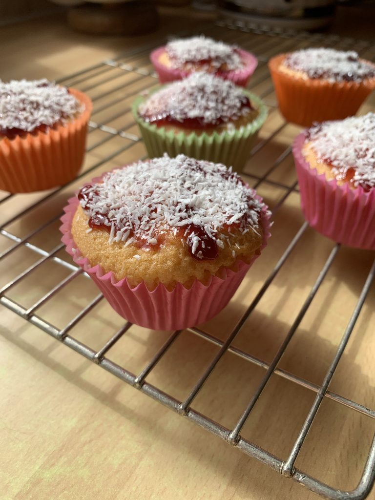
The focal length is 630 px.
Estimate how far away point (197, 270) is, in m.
0.212
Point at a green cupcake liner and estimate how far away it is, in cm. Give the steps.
Pixel: (204, 142)
Edge pixels: (143, 138), (255, 139)
Size in the image = √((255 − 143)² + (139 − 138)²) = 112 px
Physical size ≈ 5.5 cm
Distance = focal length × physical size / size in the image = 630 × 5.5 / 112 = 30.9 cm
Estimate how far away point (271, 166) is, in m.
0.343
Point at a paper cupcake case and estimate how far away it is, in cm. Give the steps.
Pixel: (162, 298)
Edge pixels: (75, 262), (231, 297)
Size in the image = √((231 − 75)² + (297 − 262)²) = 160 px
Physical size ≈ 5.7 cm
Distance = focal length × physical size / size in the image = 630 × 5.7 / 160 = 22.4 cm
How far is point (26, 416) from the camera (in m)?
0.209
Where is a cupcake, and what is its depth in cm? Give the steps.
Pixel: (167, 238)
Edge pixels: (62, 240), (267, 235)
Size in the image = √((267 − 62)² + (240 − 235)²) = 205 px
Physical size ≈ 7.2 cm
Distance = focal length × physical size / size in the image = 630 × 7.2 / 205 = 22.1 cm
